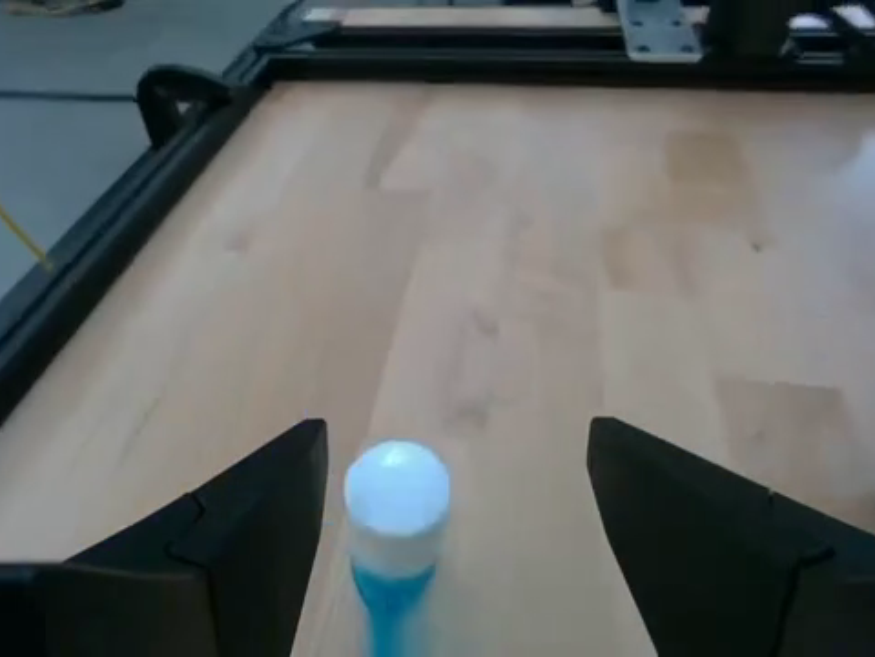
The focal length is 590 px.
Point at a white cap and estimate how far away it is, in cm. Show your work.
Position in the image: (398, 477)
Edges: (397, 440), (397, 577)
Span in pixels = 577 - 440 = 137 px
Real span ≈ 2.8 cm
Depth = focal length * real span / span in pixels = 590 * 2.8 / 137 = 12.1 cm
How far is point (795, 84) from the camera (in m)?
0.406
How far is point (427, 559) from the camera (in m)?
0.122
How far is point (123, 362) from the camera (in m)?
0.268
